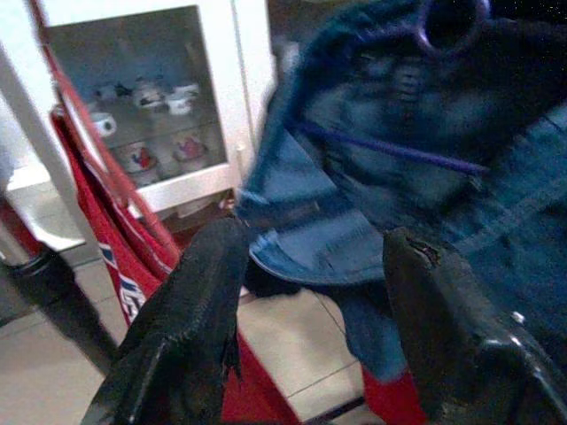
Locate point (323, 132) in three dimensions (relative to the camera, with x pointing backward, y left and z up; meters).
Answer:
(-0.312, -0.033, 0.069)

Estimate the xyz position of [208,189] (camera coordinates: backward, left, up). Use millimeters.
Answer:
(-818, 176, 51)

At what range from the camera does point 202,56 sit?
69.1 cm

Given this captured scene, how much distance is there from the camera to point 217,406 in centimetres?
7.5

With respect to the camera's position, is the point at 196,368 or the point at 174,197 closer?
the point at 196,368

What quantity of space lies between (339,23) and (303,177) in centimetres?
12.4

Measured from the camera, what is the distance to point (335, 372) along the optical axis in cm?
89.6

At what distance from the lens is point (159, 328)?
2.36 inches

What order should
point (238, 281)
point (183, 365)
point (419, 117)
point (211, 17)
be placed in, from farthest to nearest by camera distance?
point (211, 17) > point (419, 117) > point (238, 281) > point (183, 365)

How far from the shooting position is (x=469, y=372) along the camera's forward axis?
0.202 ft

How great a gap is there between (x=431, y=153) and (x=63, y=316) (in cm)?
35.7

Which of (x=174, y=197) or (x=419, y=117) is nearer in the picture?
(x=419, y=117)

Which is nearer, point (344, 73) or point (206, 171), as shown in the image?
point (344, 73)

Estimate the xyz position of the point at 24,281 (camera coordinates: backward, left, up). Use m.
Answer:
(-0.307, 0.226, -0.060)

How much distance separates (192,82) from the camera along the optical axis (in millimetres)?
759

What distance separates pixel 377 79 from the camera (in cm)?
27.6

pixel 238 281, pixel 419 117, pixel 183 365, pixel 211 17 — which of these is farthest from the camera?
pixel 211 17

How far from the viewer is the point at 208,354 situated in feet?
0.216

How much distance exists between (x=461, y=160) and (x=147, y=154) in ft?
2.468

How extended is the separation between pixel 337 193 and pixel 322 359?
71.7 centimetres

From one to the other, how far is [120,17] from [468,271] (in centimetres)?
69.2

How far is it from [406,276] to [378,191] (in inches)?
8.97

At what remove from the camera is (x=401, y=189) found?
28.5cm
